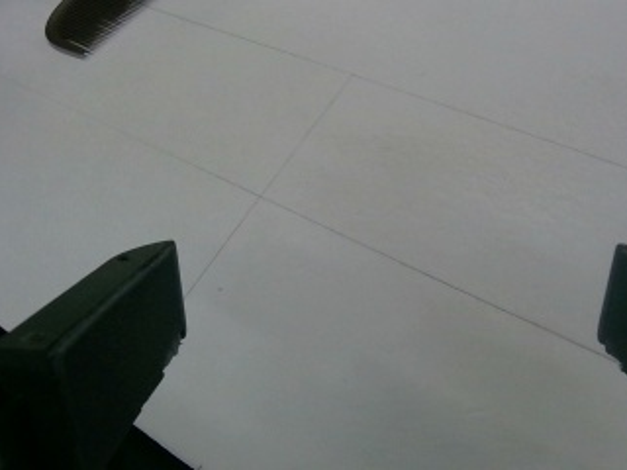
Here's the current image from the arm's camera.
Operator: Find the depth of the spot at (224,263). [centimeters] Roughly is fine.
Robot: 20 cm
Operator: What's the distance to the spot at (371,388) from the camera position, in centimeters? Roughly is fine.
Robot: 16 cm
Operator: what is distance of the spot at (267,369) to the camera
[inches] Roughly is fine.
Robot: 7 in
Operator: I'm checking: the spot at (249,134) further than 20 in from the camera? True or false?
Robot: false
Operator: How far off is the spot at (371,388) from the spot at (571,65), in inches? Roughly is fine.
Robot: 8 in
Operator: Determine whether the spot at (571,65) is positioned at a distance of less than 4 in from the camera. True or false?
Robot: false
